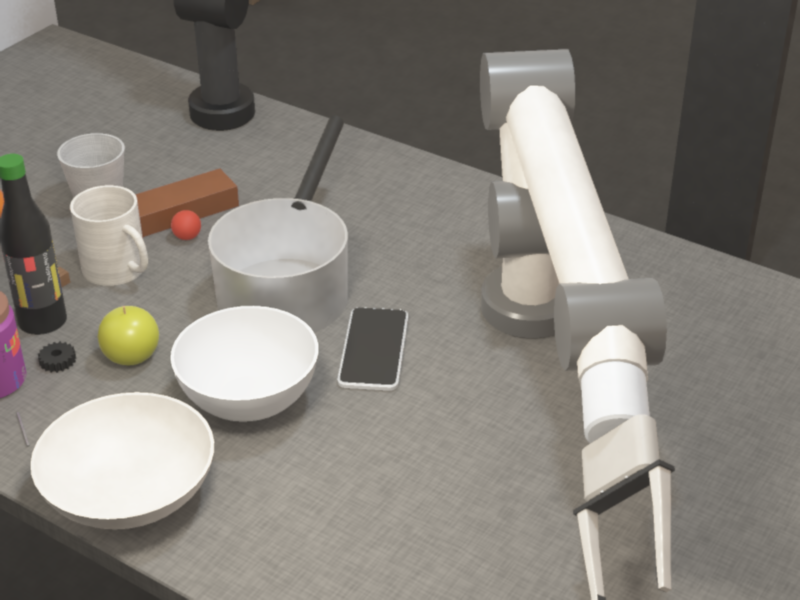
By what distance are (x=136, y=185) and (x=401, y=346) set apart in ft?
1.730

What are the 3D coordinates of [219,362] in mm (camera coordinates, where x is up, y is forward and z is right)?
(-73, 1626, -212)

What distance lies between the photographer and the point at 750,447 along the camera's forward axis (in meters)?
1.532

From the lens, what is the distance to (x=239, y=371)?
1.629 metres

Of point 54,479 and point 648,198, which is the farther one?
point 648,198

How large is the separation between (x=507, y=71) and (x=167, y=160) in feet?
2.032

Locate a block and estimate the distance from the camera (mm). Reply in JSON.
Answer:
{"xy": [186, 196], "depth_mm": 1877}

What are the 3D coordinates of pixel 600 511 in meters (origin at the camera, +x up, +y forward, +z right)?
(-0.206, 1.351, 0.195)

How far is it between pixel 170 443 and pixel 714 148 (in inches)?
62.43

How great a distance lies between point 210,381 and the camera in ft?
5.280

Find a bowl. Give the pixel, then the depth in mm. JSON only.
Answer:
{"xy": [245, 362], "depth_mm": 1635}

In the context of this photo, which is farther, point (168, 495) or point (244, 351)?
point (244, 351)

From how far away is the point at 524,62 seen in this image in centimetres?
161.4

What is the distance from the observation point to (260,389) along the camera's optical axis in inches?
63.26

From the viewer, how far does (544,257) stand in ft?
5.380

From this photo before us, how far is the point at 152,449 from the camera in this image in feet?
4.994

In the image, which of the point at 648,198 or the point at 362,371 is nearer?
the point at 362,371

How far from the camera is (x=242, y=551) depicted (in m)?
1.414

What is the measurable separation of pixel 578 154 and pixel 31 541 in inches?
50.40
